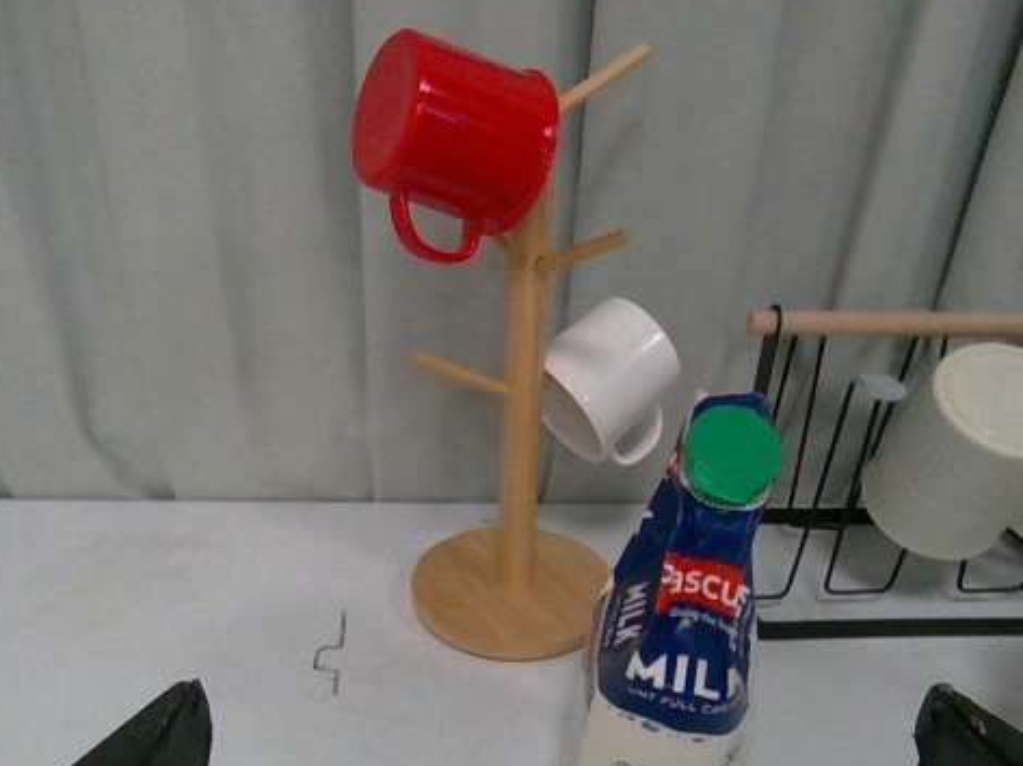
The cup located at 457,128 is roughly 8.7 centimeters across.
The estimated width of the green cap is 3.0 centimeters.
